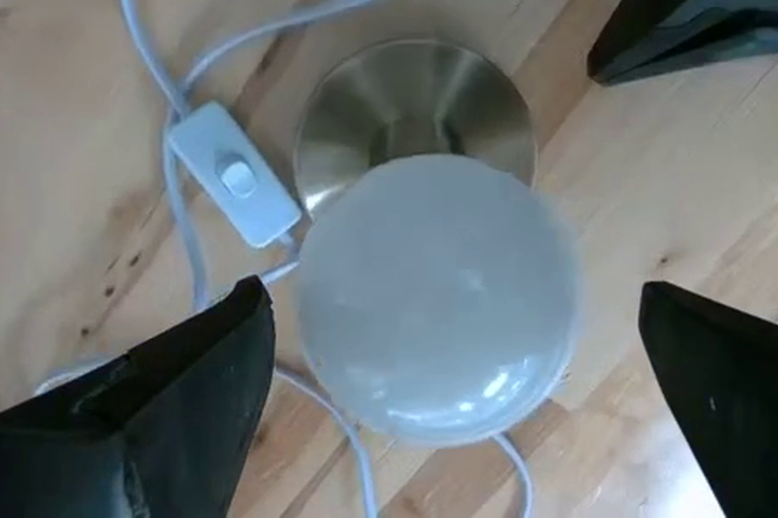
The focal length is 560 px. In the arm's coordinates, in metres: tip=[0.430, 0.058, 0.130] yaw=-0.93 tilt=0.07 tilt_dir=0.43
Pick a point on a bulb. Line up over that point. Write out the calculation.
Bulb: at (435, 303)
Going straight down, the gripper lands at: (460, 304)
Offset right in the image ≈ -0.005 m
Offset up in the image ≈ 0.005 m
Image right, in the arm's axes = (cos(yaw), sin(yaw)) = (cos(-0.93), sin(-0.93)) = (0.598, -0.802)
Image up, in the arm's axes = (-sin(yaw), cos(yaw)) = (0.802, 0.598)
Move = offset right * image right + offset up * image up = -0.005 * (0.598, -0.802) + 0.005 * (0.802, 0.598) = (0.001, 0.007) m
New position = tip + move = (0.430, 0.058) + (0.001, 0.007) = (0.431, 0.065) m
Length of the move = sqrt(0.001^2 + 0.007^2) = 0.007 m
Lined up to begin with (within 0.02 m)? 0.007 < 0.02, so yes
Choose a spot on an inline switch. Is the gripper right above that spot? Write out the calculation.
Inline switch: at (244, 180)
Going straight down, the gripper lands at: (460, 304)
Offset right in the image ≈ -0.074 m
Offset up in the image ≈ -0.005 m (measured in the arm's xy plane; from this camera angle, the point appears above the landing spot)
Image right, in the arm's axes = (cos(yaw), sin(yaw)) = (cos(-0.93), sin(-0.93)) = (0.598, -0.802)
Image up, in the arm's axes = (-sin(yaw), cos(yaw)) = (0.802, 0.598)
Move = offset right * image right + offset up * image up = -0.074 * (0.598, -0.802) + (-0.005) * (0.802, 0.598) = (-0.048, 0.056) m
New position = tip + move = (0.430, 0.058) + (-0.048, 0.056) = (0.382, 0.114) m
Length of the move = sqrt((-0.048)^2 + 0.056^2) = 0.074 m
Lined up (within 0.02 m)? 0.074 >= 0.02, so no
